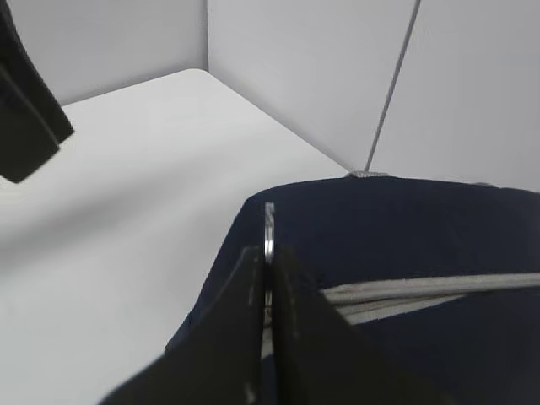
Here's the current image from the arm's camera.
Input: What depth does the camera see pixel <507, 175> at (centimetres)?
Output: around 43.4 centimeters
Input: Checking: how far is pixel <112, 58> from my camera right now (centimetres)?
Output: around 69.8 centimeters
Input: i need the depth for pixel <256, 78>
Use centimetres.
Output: around 72.5 centimeters
